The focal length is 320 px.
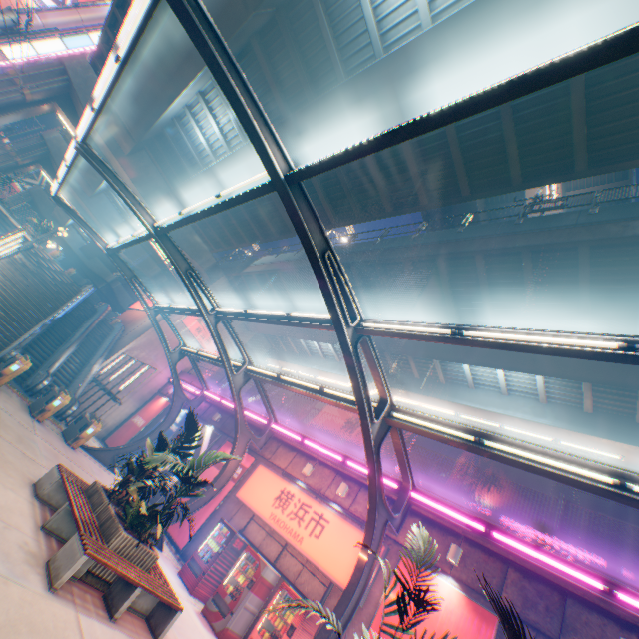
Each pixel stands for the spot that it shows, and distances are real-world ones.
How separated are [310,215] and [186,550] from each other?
13.9 m

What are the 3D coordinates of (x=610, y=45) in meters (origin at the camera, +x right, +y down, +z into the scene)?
(2.47, -2.32, 2.71)

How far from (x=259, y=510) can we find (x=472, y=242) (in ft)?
47.4

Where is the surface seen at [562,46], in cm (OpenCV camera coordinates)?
(581, -652, 763)

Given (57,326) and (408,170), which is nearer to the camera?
(408,170)

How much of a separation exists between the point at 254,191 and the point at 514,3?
25.8 feet

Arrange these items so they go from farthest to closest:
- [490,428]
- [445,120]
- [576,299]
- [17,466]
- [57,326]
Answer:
[57,326] → [490,428] → [576,299] → [17,466] → [445,120]

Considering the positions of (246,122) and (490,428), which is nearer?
(246,122)

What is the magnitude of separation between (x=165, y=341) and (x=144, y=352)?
7.82 metres

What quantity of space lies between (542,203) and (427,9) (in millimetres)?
9095

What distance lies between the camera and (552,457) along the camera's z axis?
629cm

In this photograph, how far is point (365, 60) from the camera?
38.1 ft

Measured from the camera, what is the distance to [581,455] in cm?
1537

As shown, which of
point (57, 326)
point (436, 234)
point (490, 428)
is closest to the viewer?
point (436, 234)

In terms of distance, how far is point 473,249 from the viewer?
13820 mm

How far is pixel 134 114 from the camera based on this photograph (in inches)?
771

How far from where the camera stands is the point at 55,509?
748 cm

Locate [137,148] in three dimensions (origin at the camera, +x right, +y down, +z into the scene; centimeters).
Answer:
(-1279, -1202, 2242)

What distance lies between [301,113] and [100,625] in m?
15.6

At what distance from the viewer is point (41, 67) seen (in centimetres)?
2016

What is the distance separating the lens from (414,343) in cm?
1747

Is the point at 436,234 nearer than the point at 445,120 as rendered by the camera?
No

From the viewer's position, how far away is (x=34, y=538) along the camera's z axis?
580 centimetres
